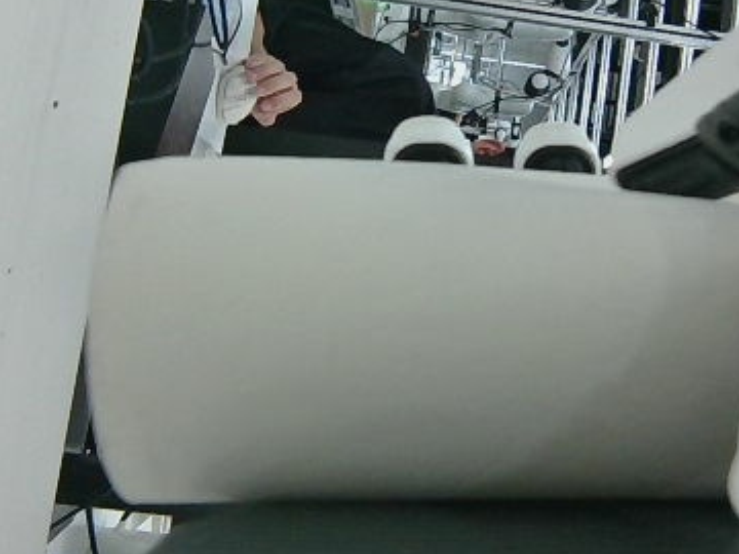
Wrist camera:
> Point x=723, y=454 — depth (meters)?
0.120
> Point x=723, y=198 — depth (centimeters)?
12.9
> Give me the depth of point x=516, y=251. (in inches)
4.7
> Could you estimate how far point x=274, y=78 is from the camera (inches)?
47.0
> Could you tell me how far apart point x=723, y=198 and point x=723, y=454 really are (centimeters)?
3.5
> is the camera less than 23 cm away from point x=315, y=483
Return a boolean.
true
